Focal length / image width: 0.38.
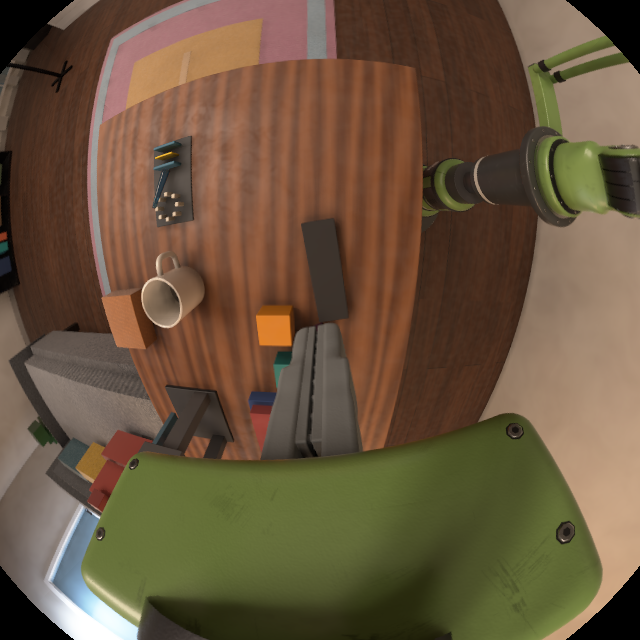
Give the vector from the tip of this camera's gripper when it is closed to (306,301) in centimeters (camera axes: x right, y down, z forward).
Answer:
(-2.6, -3.8, 30.2)

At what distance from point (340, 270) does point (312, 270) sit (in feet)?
0.155

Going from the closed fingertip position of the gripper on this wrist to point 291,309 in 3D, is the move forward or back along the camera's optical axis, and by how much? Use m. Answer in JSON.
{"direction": "forward", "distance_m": 0.285}

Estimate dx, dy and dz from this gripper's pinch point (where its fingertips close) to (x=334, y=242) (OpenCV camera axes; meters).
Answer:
(0.023, -0.131, 0.238)

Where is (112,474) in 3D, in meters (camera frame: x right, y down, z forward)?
(-0.925, 0.689, 0.641)

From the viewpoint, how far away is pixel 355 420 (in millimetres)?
66

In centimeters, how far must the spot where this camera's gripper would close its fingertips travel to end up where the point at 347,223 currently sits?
29.7

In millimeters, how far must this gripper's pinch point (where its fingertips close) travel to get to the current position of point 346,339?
339

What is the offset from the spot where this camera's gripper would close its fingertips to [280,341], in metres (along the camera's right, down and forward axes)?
(-0.071, 0.034, 0.281)

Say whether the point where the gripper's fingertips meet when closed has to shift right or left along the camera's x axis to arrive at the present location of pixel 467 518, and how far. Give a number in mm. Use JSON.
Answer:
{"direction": "right", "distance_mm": 22}

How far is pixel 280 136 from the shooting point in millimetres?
324

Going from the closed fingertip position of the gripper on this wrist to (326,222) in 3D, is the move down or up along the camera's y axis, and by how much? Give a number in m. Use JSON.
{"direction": "up", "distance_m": 0.161}

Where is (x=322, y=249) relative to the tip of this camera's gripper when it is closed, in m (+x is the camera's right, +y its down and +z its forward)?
(0.003, -0.120, 0.244)

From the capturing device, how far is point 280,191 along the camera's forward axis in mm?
366

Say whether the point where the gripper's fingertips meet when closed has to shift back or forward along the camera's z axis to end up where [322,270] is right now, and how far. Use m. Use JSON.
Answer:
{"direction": "forward", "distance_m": 0.259}

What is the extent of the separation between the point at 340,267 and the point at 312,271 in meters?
0.048

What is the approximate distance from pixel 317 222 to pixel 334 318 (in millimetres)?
172

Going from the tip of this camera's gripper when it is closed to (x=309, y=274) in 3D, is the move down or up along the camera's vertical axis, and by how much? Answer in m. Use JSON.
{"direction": "up", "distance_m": 0.085}

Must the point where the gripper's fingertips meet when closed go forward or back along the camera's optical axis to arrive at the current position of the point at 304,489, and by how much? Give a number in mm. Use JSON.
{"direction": "back", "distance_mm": 109}

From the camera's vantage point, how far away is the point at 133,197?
0.355 m
